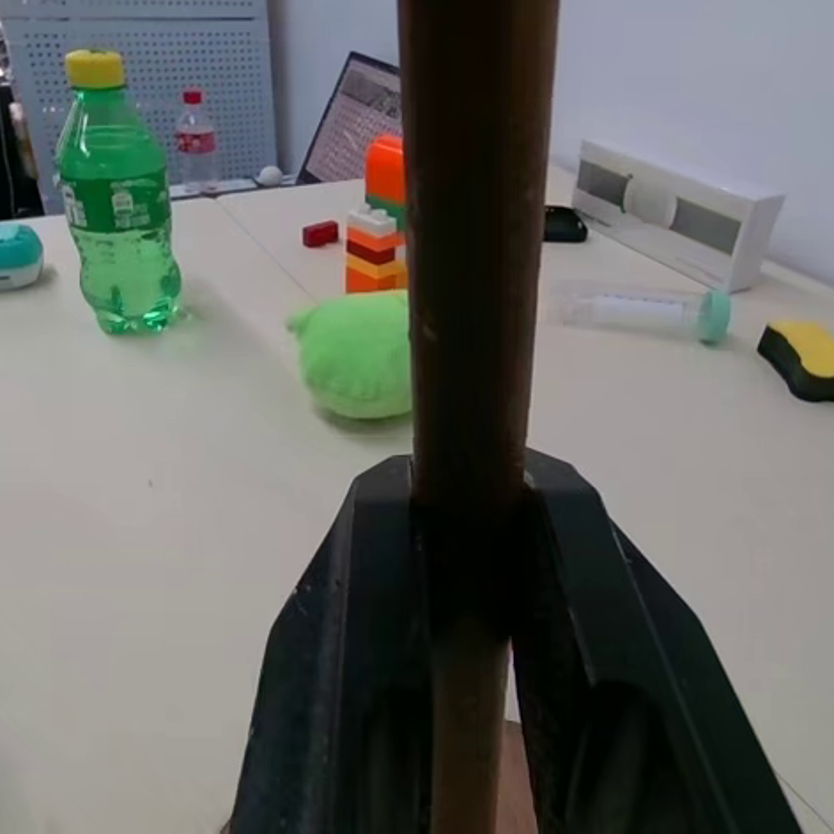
What's the camera depth reading for the bottle located at x=107, y=156? In centimetres, please. Leave out the unit.
Answer: 40.1
How wide is the bottle located at x=107, y=156, for grasping purposes? In centimetres, please. Leave out the unit.
Answer: 6.0
Next: overall length of the bottle located at x=107, y=156. In centimetres, please. Leave out the unit.
Answer: 16.5
